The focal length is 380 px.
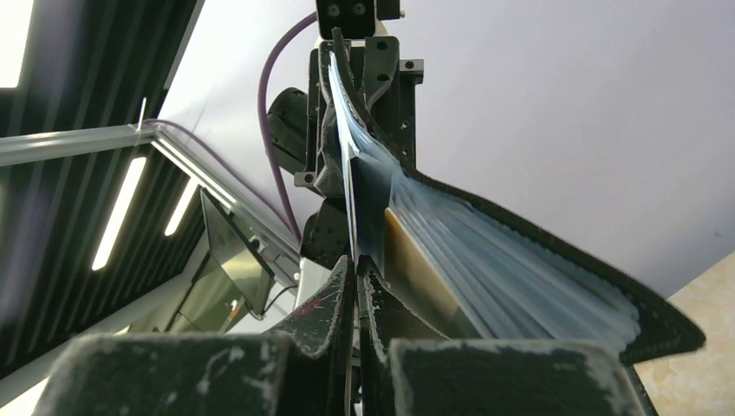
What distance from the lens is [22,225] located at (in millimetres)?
2295

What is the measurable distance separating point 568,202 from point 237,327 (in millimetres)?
3658

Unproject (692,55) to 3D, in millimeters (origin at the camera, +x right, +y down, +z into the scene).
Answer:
(437, -208, 498)

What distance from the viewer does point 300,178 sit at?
24.9 centimetres

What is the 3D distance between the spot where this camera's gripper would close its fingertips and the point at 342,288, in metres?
0.044

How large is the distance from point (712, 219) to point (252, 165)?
2.592ft

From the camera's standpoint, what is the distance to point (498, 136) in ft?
2.002

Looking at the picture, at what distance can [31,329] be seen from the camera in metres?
2.983

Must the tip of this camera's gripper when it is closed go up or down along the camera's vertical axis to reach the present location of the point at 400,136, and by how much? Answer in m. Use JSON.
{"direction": "up", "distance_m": 0.067}

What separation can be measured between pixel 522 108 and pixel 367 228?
0.539 metres

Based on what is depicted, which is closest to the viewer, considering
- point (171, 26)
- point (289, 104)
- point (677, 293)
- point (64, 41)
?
point (289, 104)

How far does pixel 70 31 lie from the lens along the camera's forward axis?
1.726m

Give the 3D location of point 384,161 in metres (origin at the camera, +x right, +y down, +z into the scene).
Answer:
(0.005, -0.015, 0.112)

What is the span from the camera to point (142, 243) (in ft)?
11.857

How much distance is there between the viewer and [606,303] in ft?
0.285

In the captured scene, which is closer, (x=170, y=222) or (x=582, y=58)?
(x=582, y=58)

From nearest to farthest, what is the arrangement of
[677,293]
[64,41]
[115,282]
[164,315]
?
[677,293]
[64,41]
[115,282]
[164,315]

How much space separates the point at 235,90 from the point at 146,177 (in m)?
2.725

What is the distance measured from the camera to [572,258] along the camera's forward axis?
88mm

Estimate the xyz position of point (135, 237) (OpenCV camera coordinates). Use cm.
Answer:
(-213.7, 24.4, 342.3)

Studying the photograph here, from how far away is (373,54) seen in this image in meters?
0.234

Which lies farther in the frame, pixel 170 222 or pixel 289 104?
pixel 170 222

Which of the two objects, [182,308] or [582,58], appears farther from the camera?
[182,308]

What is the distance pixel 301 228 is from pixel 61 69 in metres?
1.830

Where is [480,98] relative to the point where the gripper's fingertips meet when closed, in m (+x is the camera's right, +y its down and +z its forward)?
(0.185, -0.201, 0.451)

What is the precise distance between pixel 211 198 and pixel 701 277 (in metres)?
0.768

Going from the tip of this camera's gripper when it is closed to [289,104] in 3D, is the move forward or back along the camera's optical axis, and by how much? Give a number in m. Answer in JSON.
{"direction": "forward", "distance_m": 0.183}
